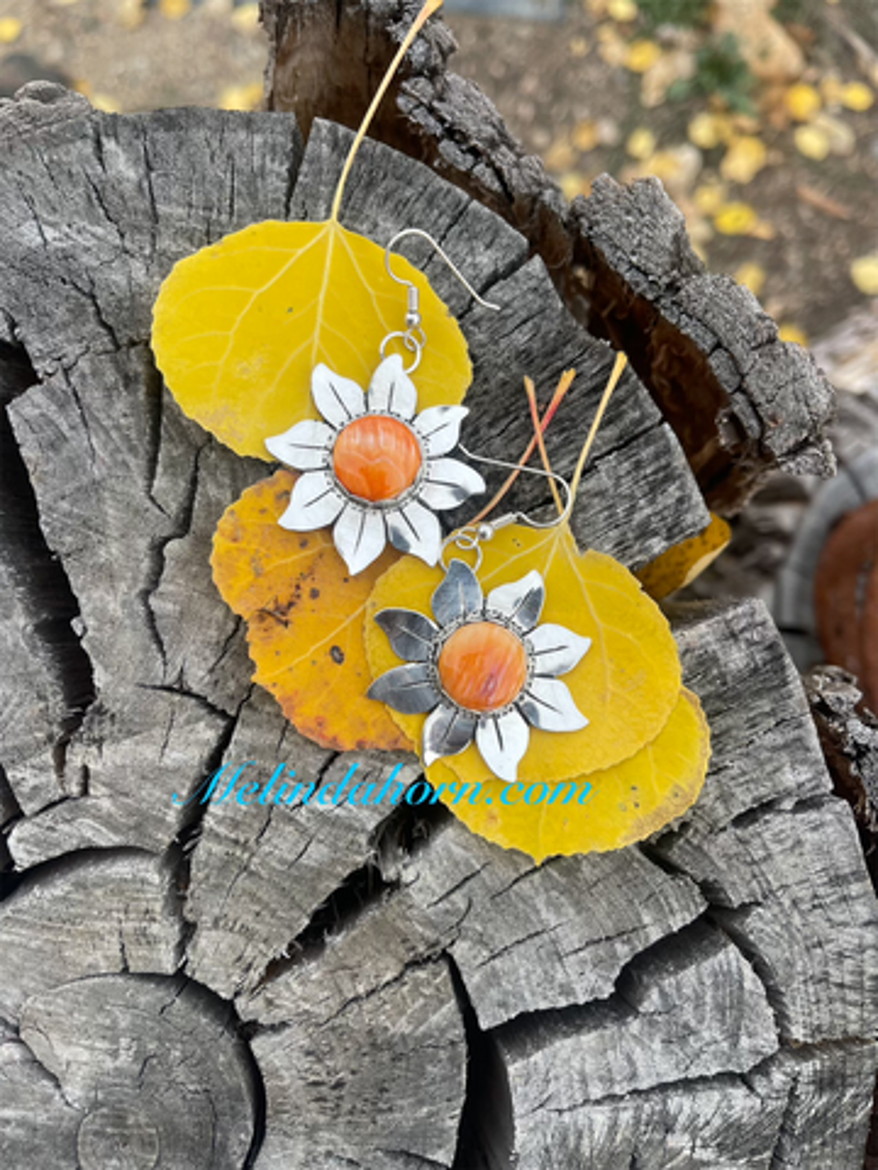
Q: Tell me how far it is between the earring ear wire at column 413, row 298 and the yellow leaf at column 289, row 327. In millimeters, please.
A: 18 millimeters.
Q: Report the depth value at the yellow leaf at column 289, row 327. In millimeters, please.
A: 193 millimeters.
Q: Depth estimate for the sunflower earring at column 379, row 452, please. In millimeters, please.
A: 188 millimeters.
Q: At what distance from the camera does the earring ear wire at column 413, row 298 appear, in millimeters?
A: 188 millimeters.
Q: Camera-to-pixel column 191, row 883 range, in millimeters?
A: 194 millimeters.
